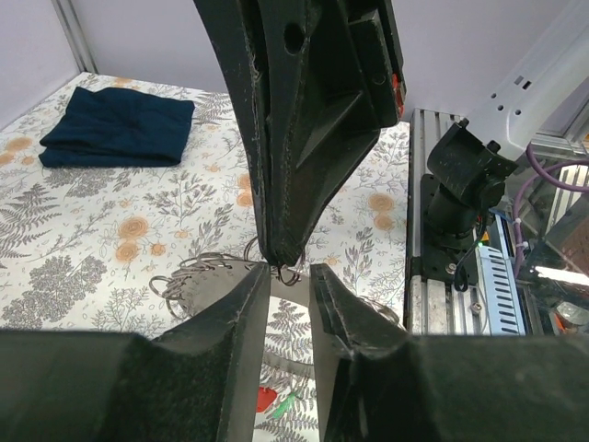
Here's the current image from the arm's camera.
With the gripper as reference, the red tag at (269,396) sits to the left.
The remaining forward travel before the fingers are even with the red tag at (269,396) is 0.015 m.
